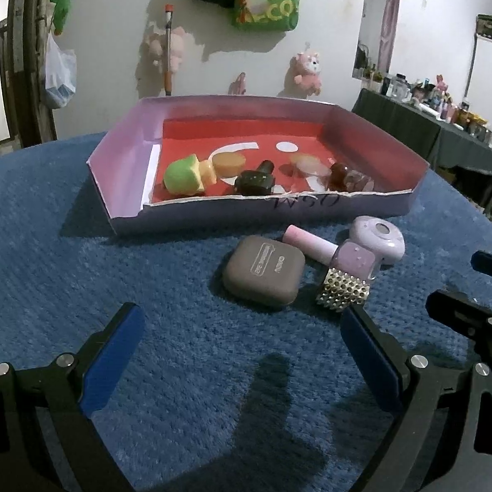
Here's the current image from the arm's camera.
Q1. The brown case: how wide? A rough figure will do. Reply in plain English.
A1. Something like 0.05 metres.

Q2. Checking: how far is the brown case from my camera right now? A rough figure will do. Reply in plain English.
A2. The depth is 0.16 metres.

